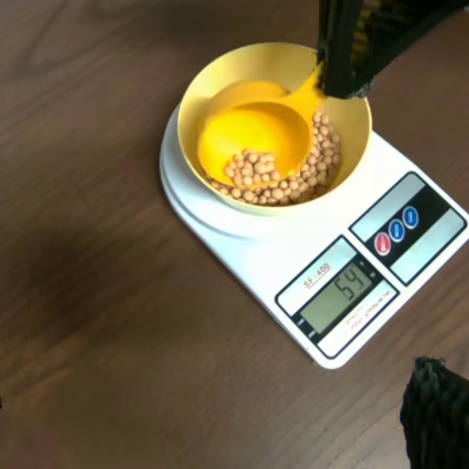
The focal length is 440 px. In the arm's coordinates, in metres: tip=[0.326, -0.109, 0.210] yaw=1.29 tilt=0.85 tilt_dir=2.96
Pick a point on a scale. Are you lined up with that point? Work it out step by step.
Scale: at (383, 162)
Spot straight below the gripper: (233, 406)
Offset right in the picture: about 0.113 m
Offset up in the picture: about 0.168 m
Picture right, in the arm's axes = (cos(yaw), sin(yaw)) = (cos(1.29), sin(1.29)) = (0.277, 0.961)
Picture up, in the arm's axes = (-sin(yaw), cos(yaw)) = (-0.961, 0.277)
Move = offset right * picture right + offset up * picture up = 0.113 * (0.277, 0.961) + 0.168 * (-0.961, 0.277) = (-0.130, 0.155) m
Goal = tip + move = (0.326, -0.109) + (-0.130, 0.155) = (0.196, 0.046) m
Distance to move = sqrt((-0.130)^2 + 0.155^2) = 0.202 m
Lined up (within 0.02 m)? 0.202 >= 0.02, so no
